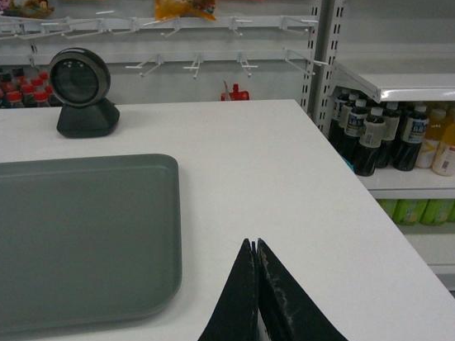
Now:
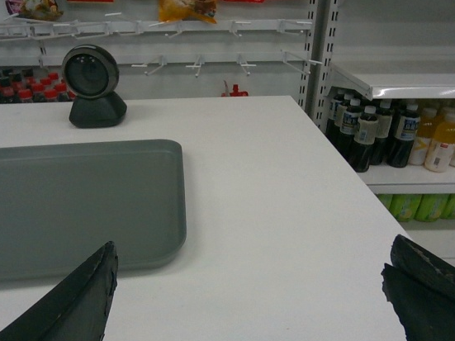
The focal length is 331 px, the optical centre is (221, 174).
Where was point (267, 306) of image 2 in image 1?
out of view
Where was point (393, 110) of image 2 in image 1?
[400, 111]
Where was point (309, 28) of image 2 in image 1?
[313, 25]
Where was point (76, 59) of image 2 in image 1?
[63, 64]
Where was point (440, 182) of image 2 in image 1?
[449, 187]
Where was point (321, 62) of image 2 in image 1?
[326, 62]
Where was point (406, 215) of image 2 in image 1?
[411, 218]
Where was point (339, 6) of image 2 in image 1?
[345, 1]
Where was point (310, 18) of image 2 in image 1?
[314, 14]
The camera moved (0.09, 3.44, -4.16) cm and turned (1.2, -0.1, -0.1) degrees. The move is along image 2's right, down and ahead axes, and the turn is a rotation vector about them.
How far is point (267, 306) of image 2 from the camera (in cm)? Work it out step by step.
Same point in image 1: out of view, so can't triangulate
Depth ≈ 27.2 cm
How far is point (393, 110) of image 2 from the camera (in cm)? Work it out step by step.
Same point in image 1: (400, 111)
Lens distortion: small
Corrected for the turn = (400, 111) rotated by (-1.2, 0.1, 0.1) degrees = (400, 118)
Disparity in y = 118 - 110 = 8 px, too small to triangulate
Depth ≈ 104.5 cm
